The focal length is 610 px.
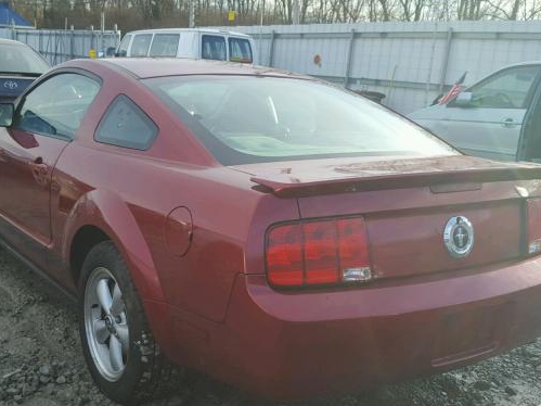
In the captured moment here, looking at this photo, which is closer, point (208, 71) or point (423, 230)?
point (423, 230)

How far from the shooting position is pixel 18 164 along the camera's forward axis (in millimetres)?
3434

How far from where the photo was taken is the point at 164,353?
2346 millimetres

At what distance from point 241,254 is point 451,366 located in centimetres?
88

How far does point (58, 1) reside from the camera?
52271 mm

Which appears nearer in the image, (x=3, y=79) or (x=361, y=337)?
(x=361, y=337)

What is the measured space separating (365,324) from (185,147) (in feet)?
3.34

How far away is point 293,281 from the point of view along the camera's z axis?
192cm

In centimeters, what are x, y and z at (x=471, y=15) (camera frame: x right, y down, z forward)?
(1091, -1017, 3365)

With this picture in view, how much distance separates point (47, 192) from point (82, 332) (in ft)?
2.49

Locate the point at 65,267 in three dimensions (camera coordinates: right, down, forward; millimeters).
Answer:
(-1005, 316, 2958)

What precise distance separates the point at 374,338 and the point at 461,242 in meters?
0.49

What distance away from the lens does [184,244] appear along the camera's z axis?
2137mm

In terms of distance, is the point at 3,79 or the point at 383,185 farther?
the point at 3,79

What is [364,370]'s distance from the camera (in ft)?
6.54

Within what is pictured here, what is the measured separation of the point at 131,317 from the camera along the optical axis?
7.84 feet

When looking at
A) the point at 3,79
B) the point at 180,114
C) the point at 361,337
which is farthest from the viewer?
the point at 3,79

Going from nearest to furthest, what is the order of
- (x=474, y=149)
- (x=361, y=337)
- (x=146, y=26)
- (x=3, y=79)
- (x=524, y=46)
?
(x=361, y=337), (x=3, y=79), (x=474, y=149), (x=524, y=46), (x=146, y=26)

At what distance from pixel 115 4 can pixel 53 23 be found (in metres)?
5.52

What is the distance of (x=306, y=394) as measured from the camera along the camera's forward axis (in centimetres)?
199

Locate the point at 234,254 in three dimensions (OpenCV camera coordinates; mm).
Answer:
(-115, 165, 1944)

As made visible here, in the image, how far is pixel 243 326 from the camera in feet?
6.33

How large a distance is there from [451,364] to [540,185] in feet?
2.73
